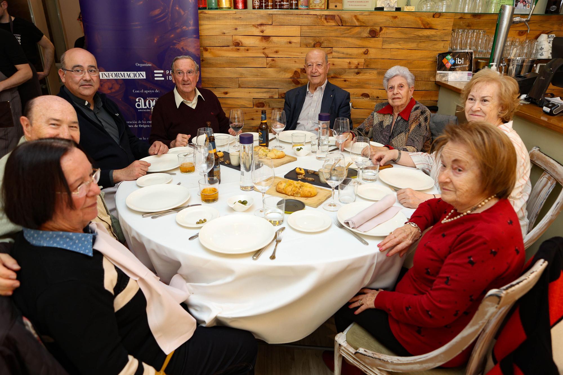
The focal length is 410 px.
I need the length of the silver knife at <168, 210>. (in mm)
It measures roughly 221 mm.
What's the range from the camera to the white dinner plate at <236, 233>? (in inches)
Somewhere near 55.5 in.
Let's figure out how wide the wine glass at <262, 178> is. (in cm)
Probably around 8.0 cm.
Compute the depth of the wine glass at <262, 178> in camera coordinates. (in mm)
Estimated at 1591 mm.
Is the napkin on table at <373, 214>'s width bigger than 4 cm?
Yes.
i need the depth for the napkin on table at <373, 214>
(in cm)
148.6 cm.
